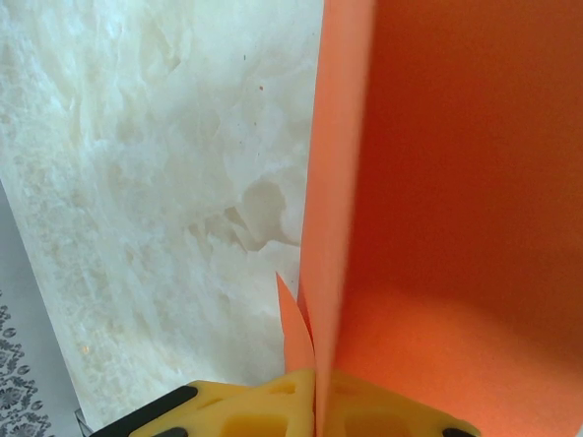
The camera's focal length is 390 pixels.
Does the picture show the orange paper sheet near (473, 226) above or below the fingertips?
The orange paper sheet near (473, 226) appears above the fingertips in the picture.
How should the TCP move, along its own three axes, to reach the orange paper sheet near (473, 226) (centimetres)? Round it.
Go 4 centimetres to the right, 4 centimetres up and 1 centimetre forward.
